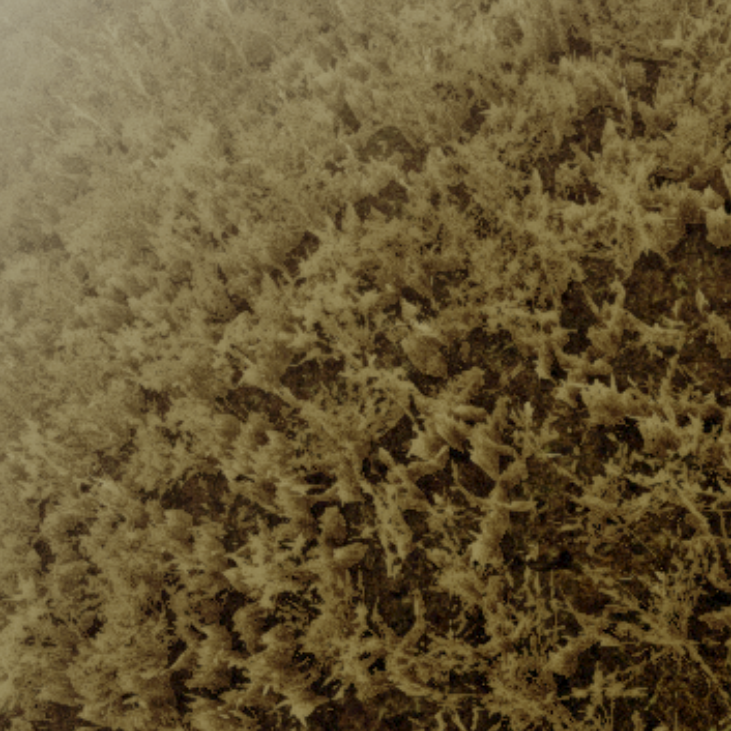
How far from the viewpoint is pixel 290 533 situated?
3.88 metres

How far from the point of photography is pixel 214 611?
414 cm

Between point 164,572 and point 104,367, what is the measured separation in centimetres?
155

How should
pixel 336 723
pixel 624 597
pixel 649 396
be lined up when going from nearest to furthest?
pixel 624 597 < pixel 649 396 < pixel 336 723

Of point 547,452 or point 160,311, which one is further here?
point 160,311

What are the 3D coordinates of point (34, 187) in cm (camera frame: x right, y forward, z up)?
(-346, 631, 185)

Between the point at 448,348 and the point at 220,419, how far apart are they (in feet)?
5.01

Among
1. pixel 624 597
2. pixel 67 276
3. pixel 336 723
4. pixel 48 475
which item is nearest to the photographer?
pixel 624 597

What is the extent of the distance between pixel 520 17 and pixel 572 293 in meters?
1.96

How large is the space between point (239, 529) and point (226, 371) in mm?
1042

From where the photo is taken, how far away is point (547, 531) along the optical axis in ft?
11.9

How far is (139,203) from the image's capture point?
5544 millimetres

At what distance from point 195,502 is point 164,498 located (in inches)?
11.4

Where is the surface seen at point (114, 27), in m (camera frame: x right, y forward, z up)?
(-2.85, 6.78, 3.85)

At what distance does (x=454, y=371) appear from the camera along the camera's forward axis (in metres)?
4.13

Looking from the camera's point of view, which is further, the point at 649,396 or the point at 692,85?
the point at 692,85

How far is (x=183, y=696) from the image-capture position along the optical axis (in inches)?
161

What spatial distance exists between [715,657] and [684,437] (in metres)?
0.88

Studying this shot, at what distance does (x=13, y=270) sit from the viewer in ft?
19.6

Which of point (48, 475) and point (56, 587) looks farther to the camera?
point (48, 475)

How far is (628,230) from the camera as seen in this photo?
368 centimetres

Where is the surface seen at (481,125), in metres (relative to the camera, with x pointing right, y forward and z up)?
(0.77, 4.48, 1.65)

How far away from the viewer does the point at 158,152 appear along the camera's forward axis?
6216 mm
